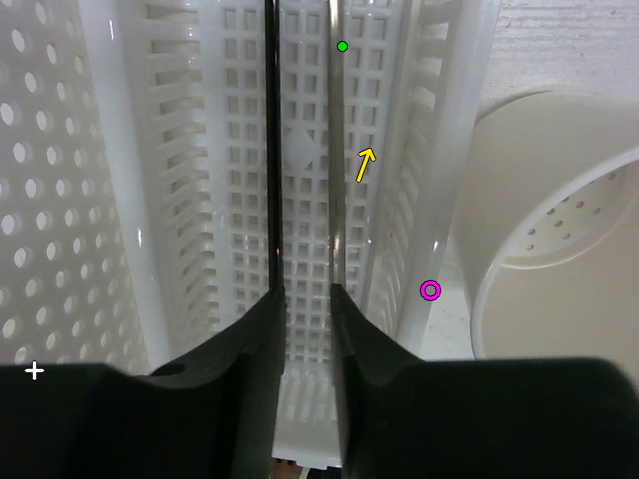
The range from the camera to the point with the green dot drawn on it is 13.3 centimetres.
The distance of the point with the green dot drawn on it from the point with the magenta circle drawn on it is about 8.7 centimetres.
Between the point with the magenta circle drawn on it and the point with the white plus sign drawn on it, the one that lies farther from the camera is the point with the magenta circle drawn on it.
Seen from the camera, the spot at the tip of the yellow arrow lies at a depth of 14.8 centimetres.
